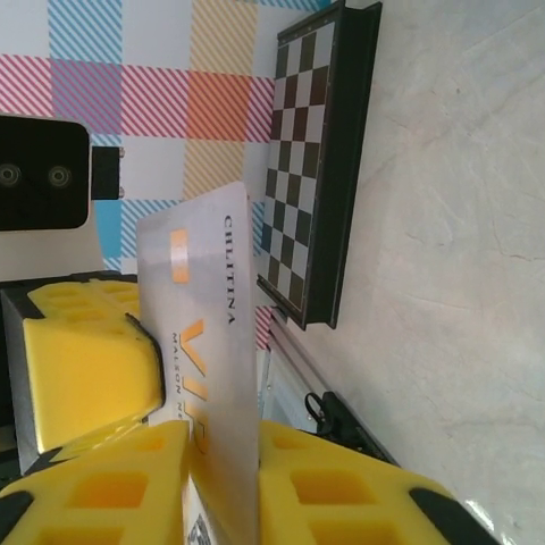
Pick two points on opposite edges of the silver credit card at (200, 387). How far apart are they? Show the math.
Real span ≈ 6.0 cm
Edges: (192, 200), (205, 502)
Apparent span = √((205 - 192)² + (502 - 200)²) = 302 px
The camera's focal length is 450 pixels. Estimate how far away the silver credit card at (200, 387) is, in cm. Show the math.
Depth = focal length · real span / apparent span = 450 · 6.0 / 302 = 8.9 cm
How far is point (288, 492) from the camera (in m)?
0.06
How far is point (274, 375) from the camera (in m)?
0.75
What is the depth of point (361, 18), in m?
0.44
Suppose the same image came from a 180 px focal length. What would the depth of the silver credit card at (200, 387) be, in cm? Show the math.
Depth = focal length · real span / apparent span = 180 · 6.0 / 302 = 3.6 cm
